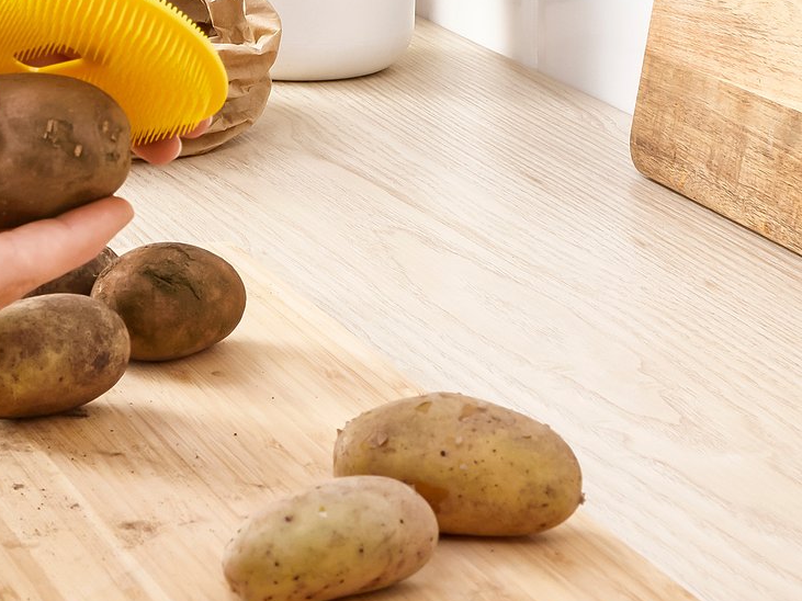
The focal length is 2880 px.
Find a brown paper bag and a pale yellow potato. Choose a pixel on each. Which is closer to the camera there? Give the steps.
Brown paper bag: at (206, 10), depth ≈ 136.0 cm
Pale yellow potato: at (466, 462), depth ≈ 89.1 cm
Depths: 89.1 < 136.0
Closer to the camera: pale yellow potato
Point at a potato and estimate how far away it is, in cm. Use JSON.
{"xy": [14, 160], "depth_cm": 91.7}
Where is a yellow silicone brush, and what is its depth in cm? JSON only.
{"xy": [60, 40], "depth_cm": 93.2}
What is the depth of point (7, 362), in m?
0.975
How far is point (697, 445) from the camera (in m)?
0.999
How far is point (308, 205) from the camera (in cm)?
127.5
